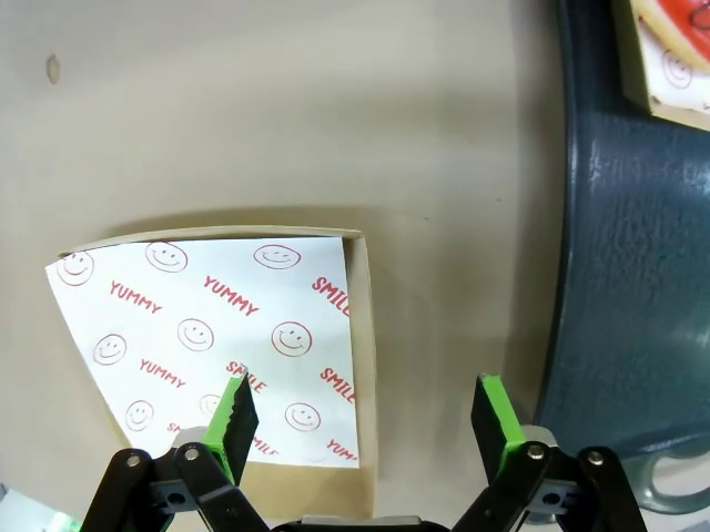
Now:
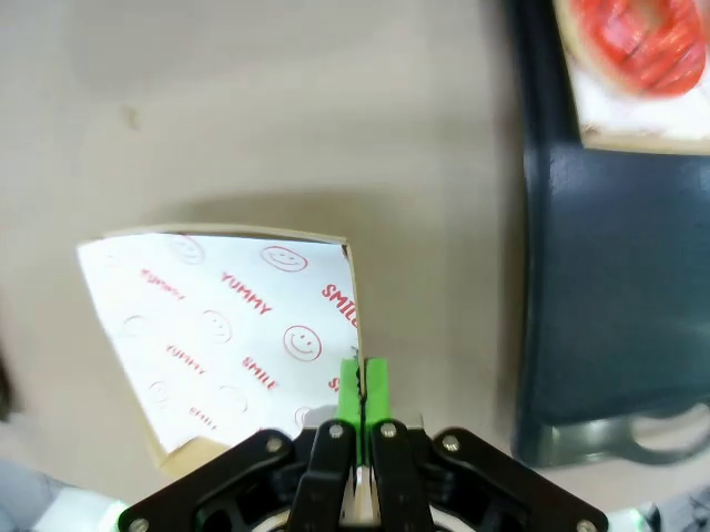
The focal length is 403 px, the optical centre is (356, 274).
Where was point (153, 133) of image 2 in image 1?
[70, 80]
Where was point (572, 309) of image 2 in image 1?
[603, 331]
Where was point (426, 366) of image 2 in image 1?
[407, 395]
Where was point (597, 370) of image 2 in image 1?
[620, 404]
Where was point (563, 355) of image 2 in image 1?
[584, 386]
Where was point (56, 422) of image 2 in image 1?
out of view
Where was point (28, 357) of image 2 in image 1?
out of view
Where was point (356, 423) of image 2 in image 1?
on the gripper
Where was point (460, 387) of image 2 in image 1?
[450, 421]
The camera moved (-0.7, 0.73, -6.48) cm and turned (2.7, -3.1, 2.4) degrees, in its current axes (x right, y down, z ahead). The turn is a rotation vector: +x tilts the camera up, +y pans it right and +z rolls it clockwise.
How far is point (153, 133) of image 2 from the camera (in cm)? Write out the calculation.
Match in image 1: (70, 80)
Lens distortion: too large to triangulate
Estimated depth ≈ 21.8 cm
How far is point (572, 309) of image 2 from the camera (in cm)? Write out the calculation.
Match in image 1: (603, 331)
Lens distortion: too large to triangulate
Estimated depth ≈ 21.4 cm
